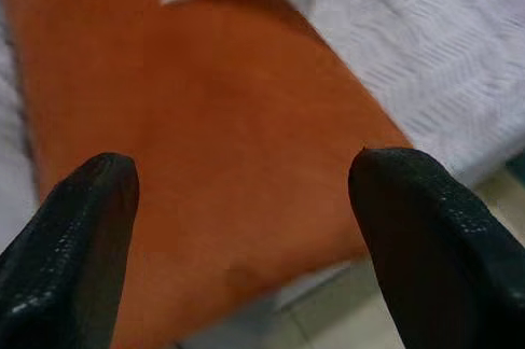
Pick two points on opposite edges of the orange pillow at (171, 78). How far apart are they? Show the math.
Real size ≈ 17.7 cm
Opposite edges: (31, 136), (307, 24)
Size in the image = √((307 - 31)² + (136 - 24)²) = 298 px
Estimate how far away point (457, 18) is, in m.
0.624
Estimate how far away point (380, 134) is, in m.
0.237
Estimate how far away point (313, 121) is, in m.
0.228
